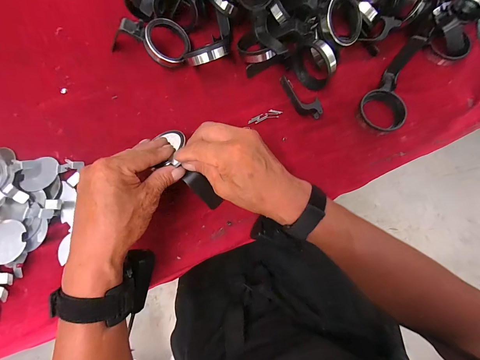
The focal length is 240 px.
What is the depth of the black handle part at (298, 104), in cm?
38.0
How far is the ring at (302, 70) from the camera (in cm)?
36.8
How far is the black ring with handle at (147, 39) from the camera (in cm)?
37.8
